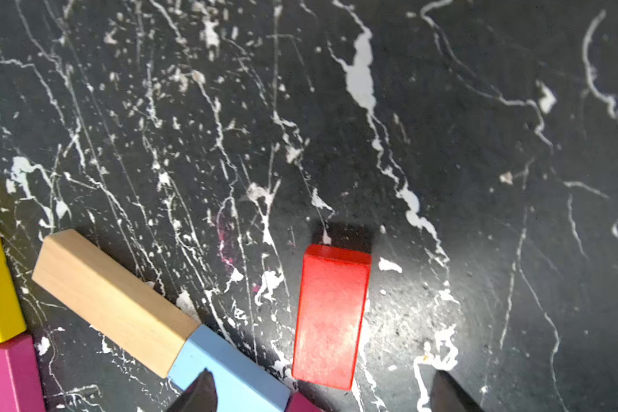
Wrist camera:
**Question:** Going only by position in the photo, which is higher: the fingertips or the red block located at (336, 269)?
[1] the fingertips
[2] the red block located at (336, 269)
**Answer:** 2

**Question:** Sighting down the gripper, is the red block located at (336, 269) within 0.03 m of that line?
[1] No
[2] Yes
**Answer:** 2

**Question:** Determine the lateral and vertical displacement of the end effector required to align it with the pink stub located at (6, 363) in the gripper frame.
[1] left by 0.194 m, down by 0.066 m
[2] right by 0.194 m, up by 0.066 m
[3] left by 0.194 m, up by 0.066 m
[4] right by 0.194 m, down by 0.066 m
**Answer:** 1

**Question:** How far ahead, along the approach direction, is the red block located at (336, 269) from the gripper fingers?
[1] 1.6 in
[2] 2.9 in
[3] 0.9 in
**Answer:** 1

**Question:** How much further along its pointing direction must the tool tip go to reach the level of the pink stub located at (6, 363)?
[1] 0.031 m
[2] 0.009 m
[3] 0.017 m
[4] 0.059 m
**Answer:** 4

